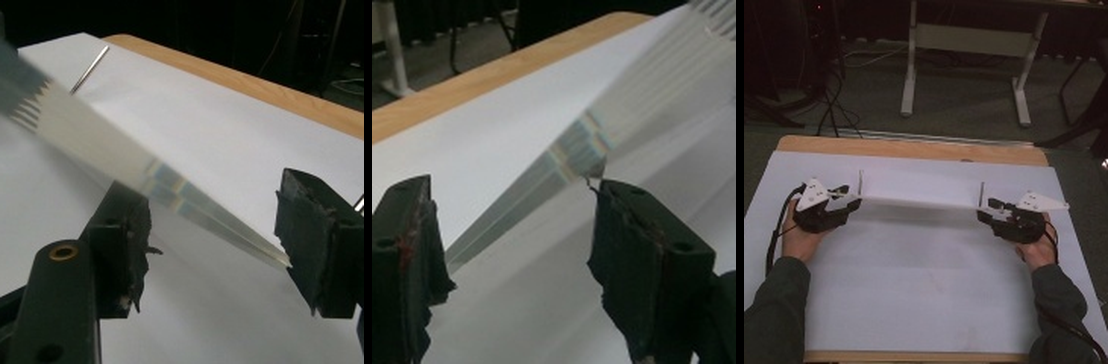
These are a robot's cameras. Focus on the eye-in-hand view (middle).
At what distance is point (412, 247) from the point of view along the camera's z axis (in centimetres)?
7.6

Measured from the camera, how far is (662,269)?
0.255ft

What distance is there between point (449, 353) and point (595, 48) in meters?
0.379

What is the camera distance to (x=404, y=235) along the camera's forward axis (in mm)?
76

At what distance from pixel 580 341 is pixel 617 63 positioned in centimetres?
31.6

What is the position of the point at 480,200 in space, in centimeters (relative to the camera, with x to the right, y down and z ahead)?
(-4.5, 1.1, 25.5)

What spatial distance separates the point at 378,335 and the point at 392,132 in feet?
1.039

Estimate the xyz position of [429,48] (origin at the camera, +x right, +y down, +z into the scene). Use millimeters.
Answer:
(-724, -782, 2416)

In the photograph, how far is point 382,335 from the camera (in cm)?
7.2

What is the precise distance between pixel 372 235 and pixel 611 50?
431 millimetres

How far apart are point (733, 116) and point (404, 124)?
0.268 meters

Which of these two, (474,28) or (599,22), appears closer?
(599,22)

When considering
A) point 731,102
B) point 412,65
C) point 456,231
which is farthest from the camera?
point 412,65

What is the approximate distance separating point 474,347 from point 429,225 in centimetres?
10.2

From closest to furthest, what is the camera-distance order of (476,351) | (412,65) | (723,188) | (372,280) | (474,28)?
(372,280), (476,351), (723,188), (412,65), (474,28)

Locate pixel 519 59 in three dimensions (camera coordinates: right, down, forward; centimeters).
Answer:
(-4.1, -14.1, 49.8)

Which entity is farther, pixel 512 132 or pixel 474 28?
pixel 474 28

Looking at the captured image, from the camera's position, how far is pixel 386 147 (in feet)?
0.987

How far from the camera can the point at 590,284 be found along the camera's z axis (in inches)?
8.21

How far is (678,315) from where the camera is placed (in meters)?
0.080

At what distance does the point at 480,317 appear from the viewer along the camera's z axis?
0.614ft

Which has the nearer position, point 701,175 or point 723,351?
point 723,351

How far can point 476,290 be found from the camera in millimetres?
200
